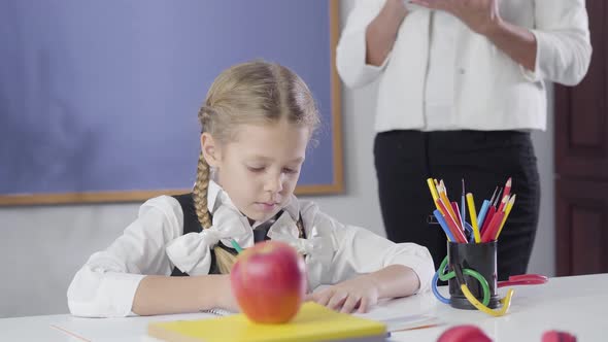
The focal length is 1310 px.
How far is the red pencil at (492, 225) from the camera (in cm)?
188.0
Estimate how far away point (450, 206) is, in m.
1.897
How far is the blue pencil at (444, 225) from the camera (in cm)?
189.0
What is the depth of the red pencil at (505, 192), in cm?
189.6
